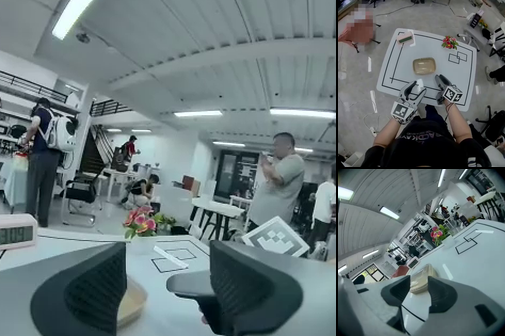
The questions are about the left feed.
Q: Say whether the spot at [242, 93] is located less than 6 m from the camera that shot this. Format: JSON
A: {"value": true}
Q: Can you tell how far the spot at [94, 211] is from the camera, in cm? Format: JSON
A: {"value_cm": 265.0}
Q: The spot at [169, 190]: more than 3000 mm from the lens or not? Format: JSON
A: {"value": false}
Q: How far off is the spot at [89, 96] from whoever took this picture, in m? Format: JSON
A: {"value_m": 3.400}
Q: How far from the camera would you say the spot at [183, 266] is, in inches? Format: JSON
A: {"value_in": 17.6}
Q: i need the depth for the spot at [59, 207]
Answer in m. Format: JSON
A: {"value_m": 2.372}
